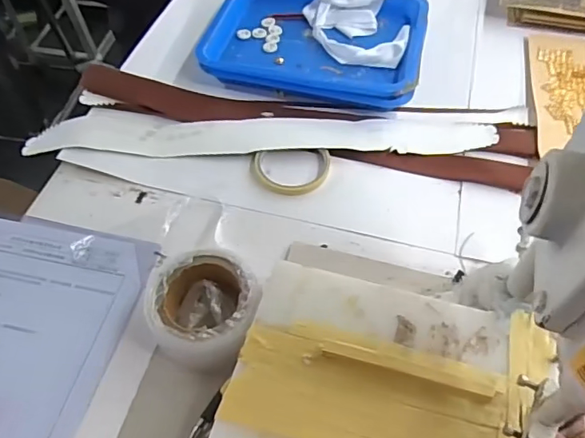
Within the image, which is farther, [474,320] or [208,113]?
[208,113]

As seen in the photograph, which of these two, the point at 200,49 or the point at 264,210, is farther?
the point at 200,49

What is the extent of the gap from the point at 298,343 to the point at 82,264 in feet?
0.827

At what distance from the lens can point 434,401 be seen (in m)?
0.379

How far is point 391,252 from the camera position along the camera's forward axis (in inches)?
20.95

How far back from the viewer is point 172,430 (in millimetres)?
427

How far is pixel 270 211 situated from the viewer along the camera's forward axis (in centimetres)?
56.1

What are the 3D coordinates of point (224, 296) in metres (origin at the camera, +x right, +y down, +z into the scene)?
(-0.063, 0.073, 0.477)

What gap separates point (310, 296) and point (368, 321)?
53 millimetres

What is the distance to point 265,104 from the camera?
0.648 m

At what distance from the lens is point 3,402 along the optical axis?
0.442 m

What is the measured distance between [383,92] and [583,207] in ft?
1.418

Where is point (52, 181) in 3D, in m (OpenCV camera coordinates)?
(-0.272, -0.042, 0.577)

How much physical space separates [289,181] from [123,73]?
0.873ft

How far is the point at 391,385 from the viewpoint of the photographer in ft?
1.263

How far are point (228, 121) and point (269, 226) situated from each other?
15.7cm

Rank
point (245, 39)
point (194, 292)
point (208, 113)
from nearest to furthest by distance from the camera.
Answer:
1. point (194, 292)
2. point (208, 113)
3. point (245, 39)

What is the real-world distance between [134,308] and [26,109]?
1.198m

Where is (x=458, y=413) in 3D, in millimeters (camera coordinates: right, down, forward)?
(122, 143, 375)

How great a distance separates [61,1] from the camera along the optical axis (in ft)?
4.796

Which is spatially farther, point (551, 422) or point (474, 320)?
point (474, 320)

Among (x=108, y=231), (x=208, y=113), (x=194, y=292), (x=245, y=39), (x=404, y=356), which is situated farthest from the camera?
(x=245, y=39)

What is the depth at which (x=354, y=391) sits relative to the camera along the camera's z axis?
0.385 meters
